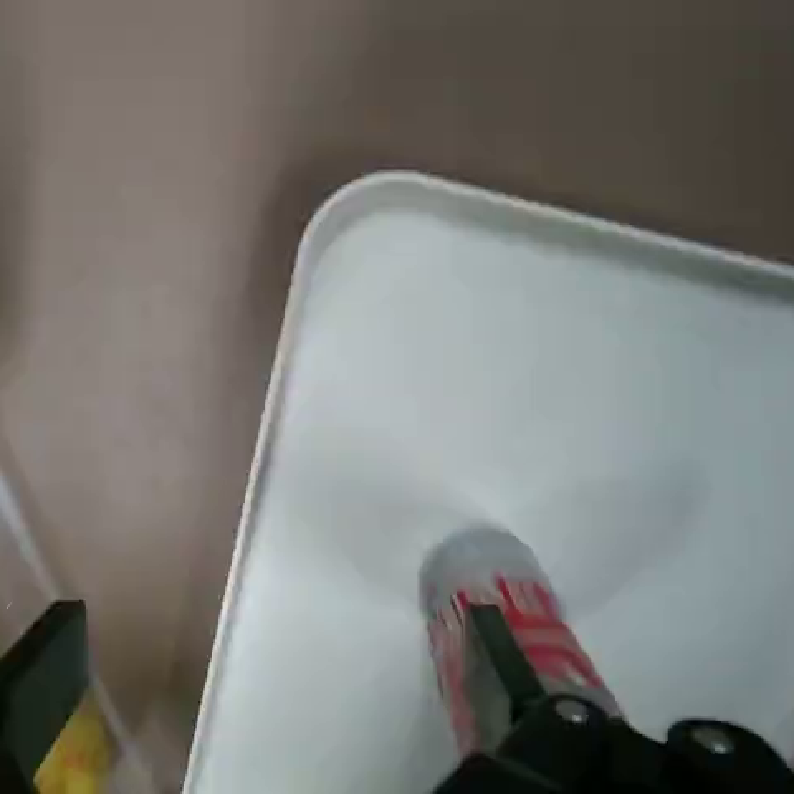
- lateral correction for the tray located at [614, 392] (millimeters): right: 119
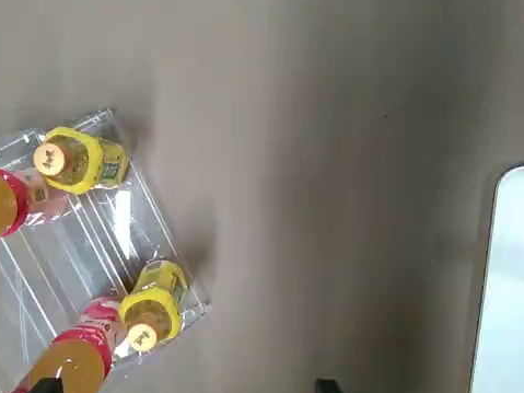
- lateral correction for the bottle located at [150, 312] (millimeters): left: 62
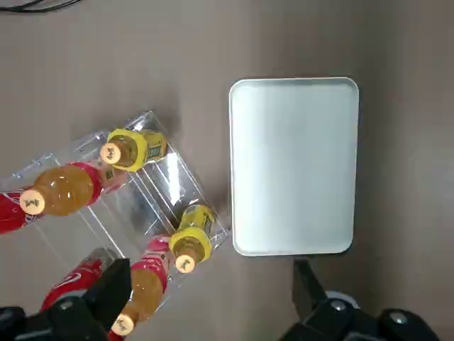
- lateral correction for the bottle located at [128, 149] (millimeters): left: 139
